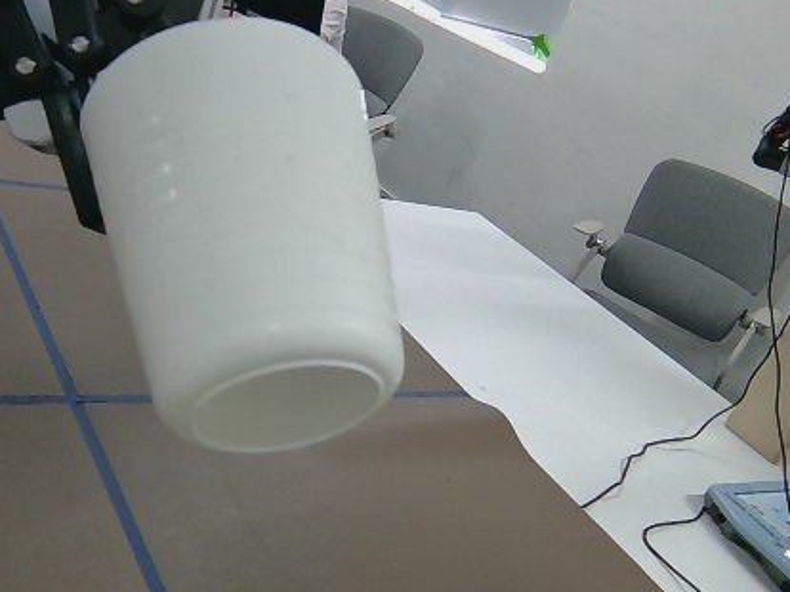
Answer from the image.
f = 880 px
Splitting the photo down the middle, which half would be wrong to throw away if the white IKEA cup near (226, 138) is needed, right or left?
left
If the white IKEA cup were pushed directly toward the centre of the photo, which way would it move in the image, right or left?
right
